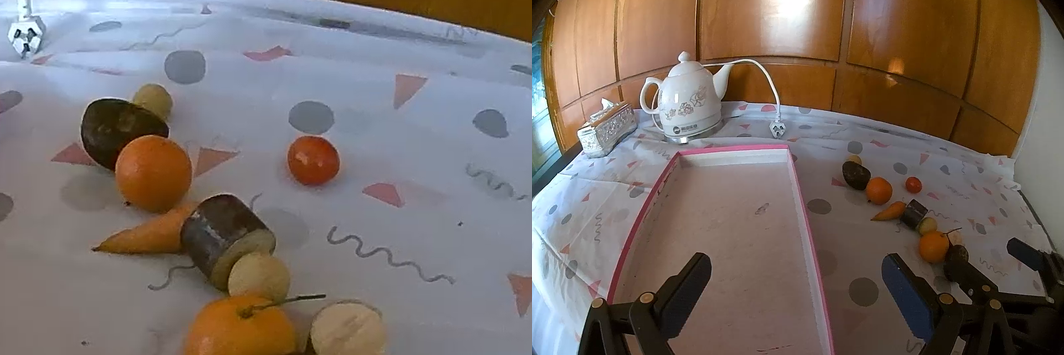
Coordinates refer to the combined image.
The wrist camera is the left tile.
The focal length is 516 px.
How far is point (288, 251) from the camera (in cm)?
25.5
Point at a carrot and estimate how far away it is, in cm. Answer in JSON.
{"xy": [145, 236], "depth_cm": 23.7}
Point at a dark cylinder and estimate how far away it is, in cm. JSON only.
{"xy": [226, 236], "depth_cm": 21.4}
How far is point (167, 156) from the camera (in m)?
0.252
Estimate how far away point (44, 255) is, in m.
0.230
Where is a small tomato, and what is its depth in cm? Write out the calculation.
Position in the image: (313, 159)
Edge pixels: (286, 161), (340, 161)
Apparent size = 340 − 286 = 54 px
Real size ≈ 3.1 cm
Distance from the camera = focal length × real size ÷ apparent size = 516 × 3.1 ÷ 54 = 29.6 cm
